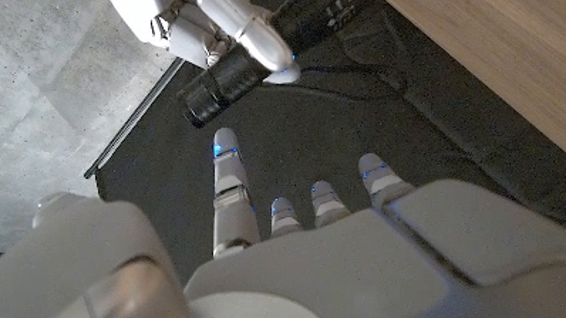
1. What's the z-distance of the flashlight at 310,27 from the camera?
About 186mm.
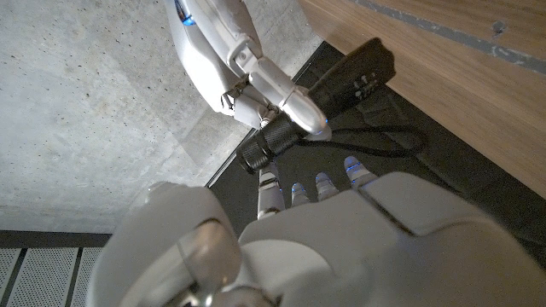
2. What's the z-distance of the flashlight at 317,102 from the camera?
About 138mm.
